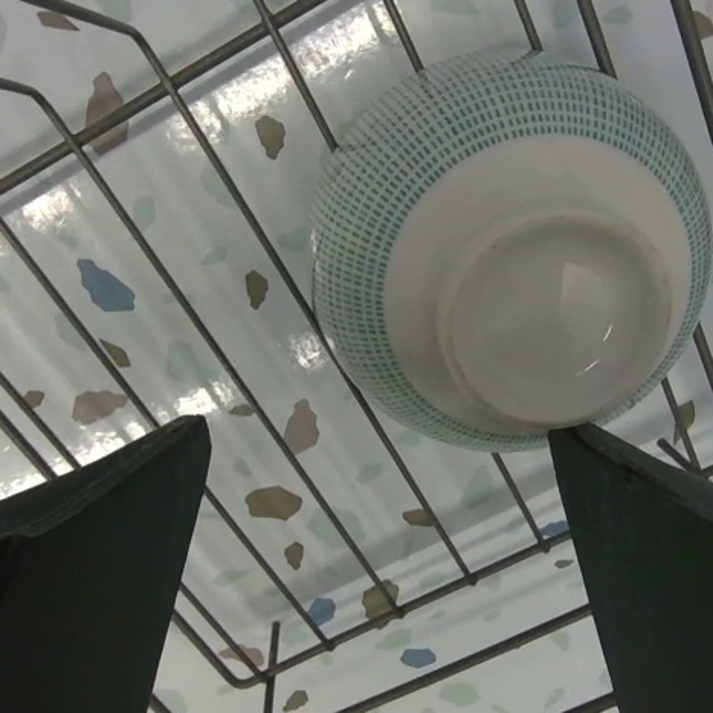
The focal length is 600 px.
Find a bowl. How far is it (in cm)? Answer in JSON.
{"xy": [512, 238], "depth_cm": 11.2}
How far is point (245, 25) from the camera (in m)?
0.17
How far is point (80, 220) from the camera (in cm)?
18.9
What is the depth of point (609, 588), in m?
0.11
